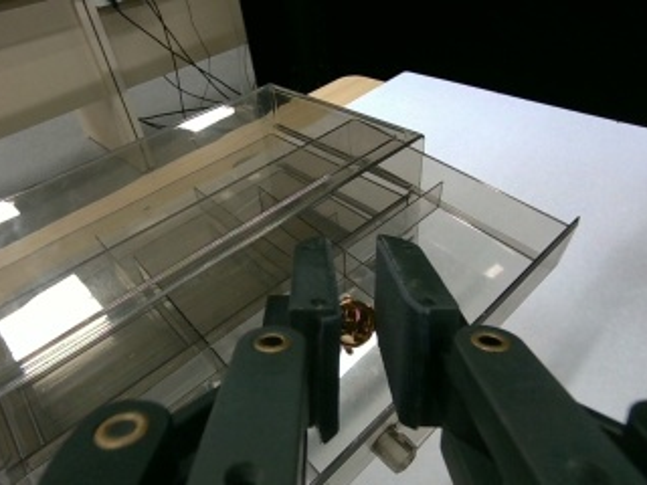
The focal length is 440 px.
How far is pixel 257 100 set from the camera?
11.90 inches

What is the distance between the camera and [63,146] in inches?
77.79

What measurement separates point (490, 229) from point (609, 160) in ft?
0.788

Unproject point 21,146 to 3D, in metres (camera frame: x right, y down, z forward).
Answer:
(-1.405, -0.447, 2.004)

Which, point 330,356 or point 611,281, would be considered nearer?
point 330,356

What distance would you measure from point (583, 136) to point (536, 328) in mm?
240

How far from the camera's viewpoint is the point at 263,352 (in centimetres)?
6.6

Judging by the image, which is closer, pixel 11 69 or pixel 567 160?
pixel 567 160

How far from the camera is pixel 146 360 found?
17.6cm

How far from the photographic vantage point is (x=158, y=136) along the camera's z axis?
0.270 metres

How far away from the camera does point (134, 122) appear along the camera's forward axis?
1.575m

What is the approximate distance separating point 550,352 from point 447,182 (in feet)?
0.396

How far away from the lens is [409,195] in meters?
0.252

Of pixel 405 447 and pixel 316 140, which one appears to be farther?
pixel 316 140

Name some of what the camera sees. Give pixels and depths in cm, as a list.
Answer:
- small knob (389, 447): 13.7 cm

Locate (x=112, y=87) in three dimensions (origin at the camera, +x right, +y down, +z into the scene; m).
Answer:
(-0.711, -0.520, 1.458)

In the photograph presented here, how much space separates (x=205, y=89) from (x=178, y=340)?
5.453ft

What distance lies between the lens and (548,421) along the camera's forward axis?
0.172 feet
